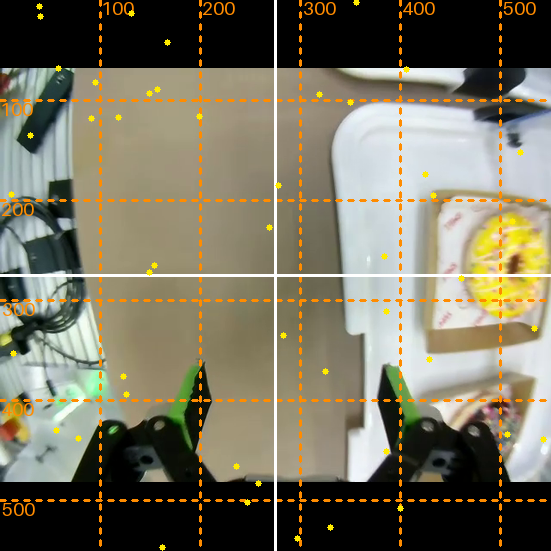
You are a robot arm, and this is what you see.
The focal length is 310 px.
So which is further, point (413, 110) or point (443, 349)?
Point (443, 349)
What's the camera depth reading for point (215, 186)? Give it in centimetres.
Roughly 24.6 cm
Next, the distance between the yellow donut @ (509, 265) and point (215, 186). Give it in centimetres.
Roughly 25.6 cm
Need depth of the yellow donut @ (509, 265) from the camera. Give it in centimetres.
Roughly 21.4 cm
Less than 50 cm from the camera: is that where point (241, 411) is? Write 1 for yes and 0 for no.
1
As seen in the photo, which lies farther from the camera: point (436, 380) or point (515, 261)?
Point (436, 380)
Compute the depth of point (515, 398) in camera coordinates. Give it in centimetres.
Roughly 24.7 cm
